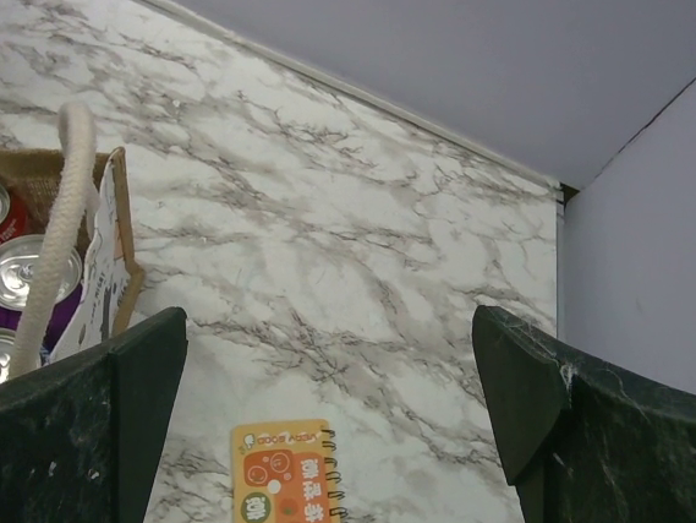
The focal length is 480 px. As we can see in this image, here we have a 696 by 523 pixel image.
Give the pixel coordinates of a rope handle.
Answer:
(60,228)

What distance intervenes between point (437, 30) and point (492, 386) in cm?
58.8

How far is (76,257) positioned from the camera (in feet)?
1.02

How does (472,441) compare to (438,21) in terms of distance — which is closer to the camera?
(472,441)

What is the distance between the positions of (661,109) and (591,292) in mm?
257

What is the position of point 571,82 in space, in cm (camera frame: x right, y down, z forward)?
(29.2, -23.3, 61.8)

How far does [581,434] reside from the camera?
3.25 inches

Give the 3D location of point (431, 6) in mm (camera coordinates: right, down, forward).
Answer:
(104, -317, 591)

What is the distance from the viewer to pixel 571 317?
60.1 cm

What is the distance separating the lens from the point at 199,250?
470 mm

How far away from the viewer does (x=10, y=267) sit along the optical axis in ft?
0.96

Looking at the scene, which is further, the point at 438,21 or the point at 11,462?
the point at 438,21

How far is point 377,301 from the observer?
0.50m

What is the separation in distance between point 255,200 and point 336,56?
0.918 ft

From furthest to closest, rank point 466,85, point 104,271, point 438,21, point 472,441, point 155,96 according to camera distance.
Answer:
1. point 466,85
2. point 438,21
3. point 155,96
4. point 472,441
5. point 104,271

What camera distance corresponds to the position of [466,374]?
0.49 meters

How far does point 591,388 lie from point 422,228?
50.4 centimetres

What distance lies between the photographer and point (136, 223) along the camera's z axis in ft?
1.52
